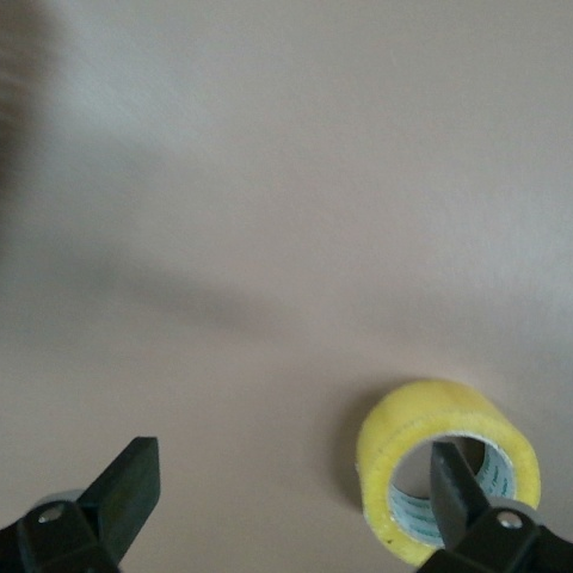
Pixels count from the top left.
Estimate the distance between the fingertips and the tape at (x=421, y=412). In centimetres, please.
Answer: It's 13.2 centimeters.
